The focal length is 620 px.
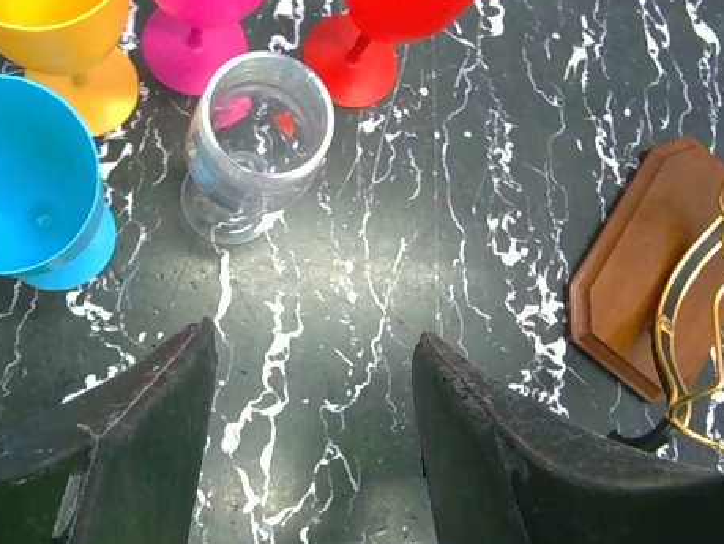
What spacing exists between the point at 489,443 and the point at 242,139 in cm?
33.9

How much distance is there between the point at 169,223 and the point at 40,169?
0.113 m

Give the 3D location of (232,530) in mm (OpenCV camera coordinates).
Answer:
(-88, 176, 417)

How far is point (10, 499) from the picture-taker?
2.01 inches

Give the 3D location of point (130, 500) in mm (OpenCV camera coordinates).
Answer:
(-32, 32, 83)

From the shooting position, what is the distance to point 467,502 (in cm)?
9.4

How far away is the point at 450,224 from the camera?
486mm

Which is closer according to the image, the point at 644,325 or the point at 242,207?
the point at 242,207

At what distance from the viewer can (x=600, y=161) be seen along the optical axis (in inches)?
20.96

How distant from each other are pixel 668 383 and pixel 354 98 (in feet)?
0.998

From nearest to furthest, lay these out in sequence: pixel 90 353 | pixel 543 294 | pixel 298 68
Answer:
pixel 298 68
pixel 90 353
pixel 543 294

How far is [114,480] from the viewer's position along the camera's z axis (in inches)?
3.03

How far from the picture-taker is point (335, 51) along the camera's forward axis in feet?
1.529

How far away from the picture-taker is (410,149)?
0.481m

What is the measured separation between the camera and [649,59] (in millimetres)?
558

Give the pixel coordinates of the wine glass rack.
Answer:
[647, 267]

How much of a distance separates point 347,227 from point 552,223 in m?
0.174

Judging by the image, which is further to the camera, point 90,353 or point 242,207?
point 90,353
